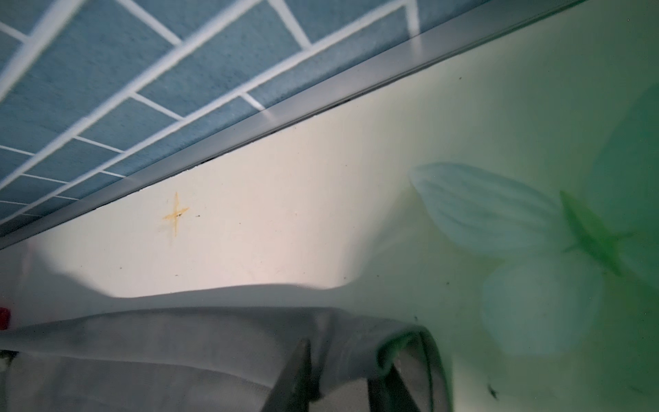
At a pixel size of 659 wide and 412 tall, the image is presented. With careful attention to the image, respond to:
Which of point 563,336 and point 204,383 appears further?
point 204,383

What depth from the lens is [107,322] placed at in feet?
0.637

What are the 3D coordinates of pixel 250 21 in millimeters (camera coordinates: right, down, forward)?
(-47, -101, 129)

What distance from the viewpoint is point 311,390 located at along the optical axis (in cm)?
9.0

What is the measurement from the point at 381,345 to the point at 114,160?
1.034ft

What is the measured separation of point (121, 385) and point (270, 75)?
0.803 ft

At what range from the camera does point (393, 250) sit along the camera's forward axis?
0.116 meters

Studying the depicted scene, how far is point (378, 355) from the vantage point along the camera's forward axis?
0.263 ft

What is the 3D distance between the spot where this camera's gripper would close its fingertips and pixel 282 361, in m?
0.042

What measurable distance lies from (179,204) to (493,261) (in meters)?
0.223

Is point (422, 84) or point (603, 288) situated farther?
point (422, 84)

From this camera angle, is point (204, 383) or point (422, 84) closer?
point (422, 84)

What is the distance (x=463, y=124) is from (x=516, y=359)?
3.79 inches

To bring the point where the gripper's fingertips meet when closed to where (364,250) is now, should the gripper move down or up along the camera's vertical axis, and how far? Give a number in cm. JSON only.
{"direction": "up", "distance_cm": 3.3}

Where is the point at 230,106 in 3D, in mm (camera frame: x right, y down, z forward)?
(-86, -83, 190)

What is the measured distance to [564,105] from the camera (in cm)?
9.7

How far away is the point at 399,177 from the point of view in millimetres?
121

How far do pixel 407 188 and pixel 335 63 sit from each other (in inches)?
4.07

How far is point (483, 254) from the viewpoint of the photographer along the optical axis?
100 mm

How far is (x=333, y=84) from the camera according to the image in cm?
16.6

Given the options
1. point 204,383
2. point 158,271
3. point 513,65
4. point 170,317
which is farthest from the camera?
point 158,271

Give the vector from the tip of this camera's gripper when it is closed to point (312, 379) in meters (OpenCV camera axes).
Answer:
(-0.008, 0.013, 0.001)

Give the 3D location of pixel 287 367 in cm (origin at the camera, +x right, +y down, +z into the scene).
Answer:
(-1.6, 4.7, 7.6)

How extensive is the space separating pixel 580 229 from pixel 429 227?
5.3 cm

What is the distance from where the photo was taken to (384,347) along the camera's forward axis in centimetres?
8.4

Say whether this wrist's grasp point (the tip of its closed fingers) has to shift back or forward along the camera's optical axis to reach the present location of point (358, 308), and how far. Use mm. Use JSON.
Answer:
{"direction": "forward", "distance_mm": 24}

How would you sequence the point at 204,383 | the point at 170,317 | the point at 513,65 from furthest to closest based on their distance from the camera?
the point at 170,317, the point at 204,383, the point at 513,65
